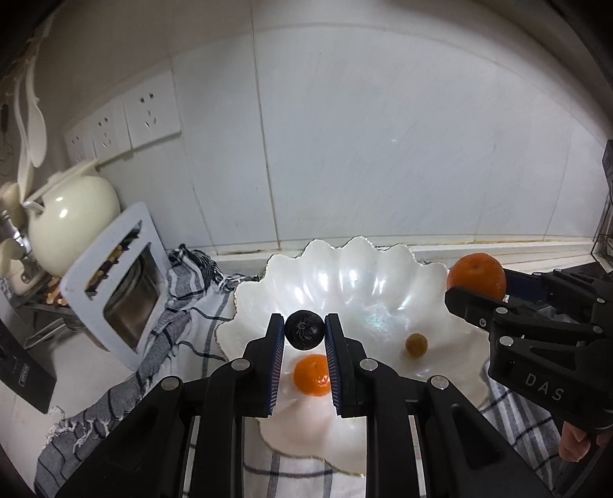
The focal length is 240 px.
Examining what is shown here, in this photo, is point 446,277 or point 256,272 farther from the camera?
point 256,272

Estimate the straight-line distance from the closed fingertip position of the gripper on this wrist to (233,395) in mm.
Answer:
71

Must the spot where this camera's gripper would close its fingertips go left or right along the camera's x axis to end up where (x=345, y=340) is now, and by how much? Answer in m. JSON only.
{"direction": "right", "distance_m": 0.018}

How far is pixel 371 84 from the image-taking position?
0.210 m

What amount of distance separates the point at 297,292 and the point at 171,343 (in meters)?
0.183

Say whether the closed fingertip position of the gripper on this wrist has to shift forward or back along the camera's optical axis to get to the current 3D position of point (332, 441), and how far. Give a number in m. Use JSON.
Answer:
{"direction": "forward", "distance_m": 0.032}

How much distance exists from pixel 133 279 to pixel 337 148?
319 millimetres

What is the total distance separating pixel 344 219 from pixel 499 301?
9.89 inches

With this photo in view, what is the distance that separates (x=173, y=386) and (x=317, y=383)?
165 mm

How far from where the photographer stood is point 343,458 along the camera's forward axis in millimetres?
138

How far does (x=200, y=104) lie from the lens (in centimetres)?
22.2

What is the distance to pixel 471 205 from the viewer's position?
0.989 feet

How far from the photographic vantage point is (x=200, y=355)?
0.871ft

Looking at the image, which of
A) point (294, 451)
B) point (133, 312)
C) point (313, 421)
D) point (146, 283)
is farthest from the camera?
point (146, 283)

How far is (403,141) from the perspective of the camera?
0.830 feet

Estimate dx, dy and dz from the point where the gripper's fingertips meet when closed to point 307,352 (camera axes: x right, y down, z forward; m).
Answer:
(0.004, 0.072, 0.127)

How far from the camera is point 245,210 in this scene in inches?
12.56

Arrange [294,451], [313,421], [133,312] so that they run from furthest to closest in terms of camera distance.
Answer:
1. [133,312]
2. [313,421]
3. [294,451]

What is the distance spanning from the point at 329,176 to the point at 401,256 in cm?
14.5

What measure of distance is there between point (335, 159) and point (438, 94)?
169 millimetres

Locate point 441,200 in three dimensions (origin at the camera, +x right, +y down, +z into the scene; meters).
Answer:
(0.207, -0.088, 0.301)

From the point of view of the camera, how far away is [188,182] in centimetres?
28.8

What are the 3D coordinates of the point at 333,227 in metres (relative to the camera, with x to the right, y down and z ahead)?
(0.043, -0.047, 0.336)

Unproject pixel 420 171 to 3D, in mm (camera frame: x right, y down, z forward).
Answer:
(160, -120, 276)

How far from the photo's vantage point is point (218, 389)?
6.5 cm

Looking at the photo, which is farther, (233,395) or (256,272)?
(256,272)
